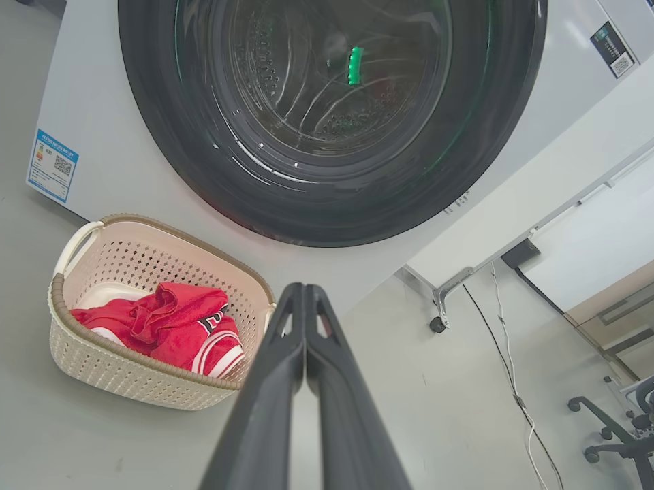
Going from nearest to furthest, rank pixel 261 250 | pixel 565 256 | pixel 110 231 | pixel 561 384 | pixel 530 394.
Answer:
pixel 110 231, pixel 261 250, pixel 530 394, pixel 561 384, pixel 565 256

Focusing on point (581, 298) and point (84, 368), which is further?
point (581, 298)

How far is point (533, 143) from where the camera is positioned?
44.7 cm

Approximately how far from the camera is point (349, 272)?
1.888 feet

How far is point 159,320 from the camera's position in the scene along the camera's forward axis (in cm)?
42.0

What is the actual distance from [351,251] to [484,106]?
27.1cm

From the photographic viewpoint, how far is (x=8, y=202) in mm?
498

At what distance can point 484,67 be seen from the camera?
14.98 inches

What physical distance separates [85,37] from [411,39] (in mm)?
399

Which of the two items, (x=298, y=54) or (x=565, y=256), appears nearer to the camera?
(x=298, y=54)

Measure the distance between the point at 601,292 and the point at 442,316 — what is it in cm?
320.3

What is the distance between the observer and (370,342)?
3.033ft

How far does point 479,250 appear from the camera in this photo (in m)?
1.224

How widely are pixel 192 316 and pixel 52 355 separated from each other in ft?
0.554

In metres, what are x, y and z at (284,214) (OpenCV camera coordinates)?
(-0.060, -0.043, 0.475)

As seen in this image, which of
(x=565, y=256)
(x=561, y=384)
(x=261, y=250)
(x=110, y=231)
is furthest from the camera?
(x=565, y=256)

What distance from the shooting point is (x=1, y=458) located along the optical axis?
1.003ft

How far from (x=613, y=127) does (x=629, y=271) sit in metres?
3.206

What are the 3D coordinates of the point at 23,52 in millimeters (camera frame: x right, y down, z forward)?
(-738, -475, 762)

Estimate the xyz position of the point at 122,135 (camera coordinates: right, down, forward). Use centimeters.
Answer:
(-28.8, -15.5, 45.9)

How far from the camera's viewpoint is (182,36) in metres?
0.391

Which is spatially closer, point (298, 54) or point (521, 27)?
point (521, 27)

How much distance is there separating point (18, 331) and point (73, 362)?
4.84 inches
